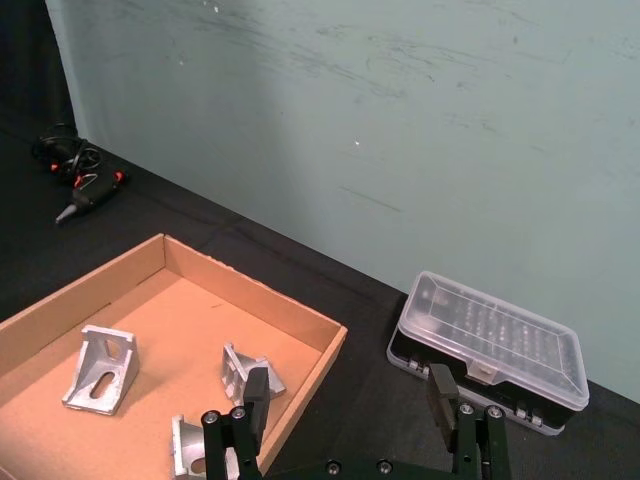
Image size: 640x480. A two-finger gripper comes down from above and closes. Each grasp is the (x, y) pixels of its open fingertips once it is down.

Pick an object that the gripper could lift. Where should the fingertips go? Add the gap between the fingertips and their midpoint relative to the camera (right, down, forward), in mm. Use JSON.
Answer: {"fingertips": [[55, 360], [160, 366]], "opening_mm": 73, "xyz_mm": [-156, 91, 290]}

